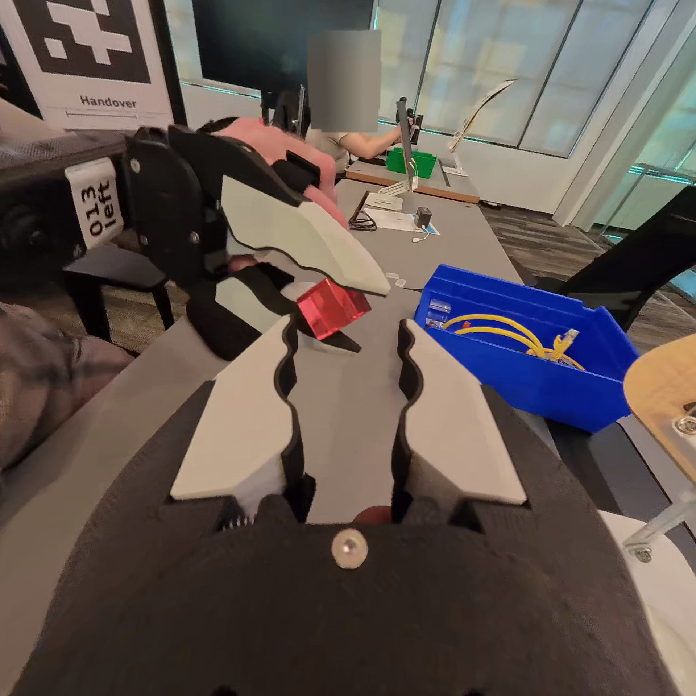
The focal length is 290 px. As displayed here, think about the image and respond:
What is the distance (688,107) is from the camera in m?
3.457

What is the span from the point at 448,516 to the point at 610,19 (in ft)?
18.675

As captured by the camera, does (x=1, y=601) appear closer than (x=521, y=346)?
Yes

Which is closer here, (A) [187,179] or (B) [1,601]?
(A) [187,179]

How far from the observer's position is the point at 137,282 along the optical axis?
0.468 meters

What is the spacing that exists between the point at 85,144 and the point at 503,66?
17.279ft

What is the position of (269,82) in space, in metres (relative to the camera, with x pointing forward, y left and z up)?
(2.907, 0.778, 2.643)

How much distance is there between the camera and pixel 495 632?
4.1cm

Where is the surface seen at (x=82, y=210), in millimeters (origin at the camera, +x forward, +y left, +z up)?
(136, 124, 64)

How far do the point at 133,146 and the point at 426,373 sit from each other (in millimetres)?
175

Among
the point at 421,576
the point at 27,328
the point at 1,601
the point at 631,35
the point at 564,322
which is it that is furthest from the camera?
the point at 631,35

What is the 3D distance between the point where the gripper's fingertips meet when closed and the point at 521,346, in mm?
513

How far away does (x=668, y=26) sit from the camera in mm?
3133

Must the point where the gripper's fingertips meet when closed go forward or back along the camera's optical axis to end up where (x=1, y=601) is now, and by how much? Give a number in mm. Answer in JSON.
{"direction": "forward", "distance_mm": 58}

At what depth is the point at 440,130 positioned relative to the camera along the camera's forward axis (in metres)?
4.098

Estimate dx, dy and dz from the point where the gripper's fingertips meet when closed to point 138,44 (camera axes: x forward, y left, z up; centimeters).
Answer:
(33.3, 34.9, 49.0)

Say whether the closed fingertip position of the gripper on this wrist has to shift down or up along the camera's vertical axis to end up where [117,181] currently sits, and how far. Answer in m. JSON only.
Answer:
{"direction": "up", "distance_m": 0.072}

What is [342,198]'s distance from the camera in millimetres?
1342

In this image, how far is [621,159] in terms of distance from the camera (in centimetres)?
368.5

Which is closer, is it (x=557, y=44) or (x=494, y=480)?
(x=494, y=480)

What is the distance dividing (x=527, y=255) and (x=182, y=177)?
368.9 cm

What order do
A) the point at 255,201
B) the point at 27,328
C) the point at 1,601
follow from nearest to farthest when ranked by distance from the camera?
the point at 255,201, the point at 1,601, the point at 27,328

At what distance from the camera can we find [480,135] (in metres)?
4.050

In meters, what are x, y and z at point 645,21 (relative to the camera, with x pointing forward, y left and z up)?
(3.201, -3.261, 3.575)

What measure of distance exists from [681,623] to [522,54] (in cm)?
532.4

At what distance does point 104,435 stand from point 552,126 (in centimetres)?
555.9

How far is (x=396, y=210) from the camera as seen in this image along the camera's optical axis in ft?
4.229
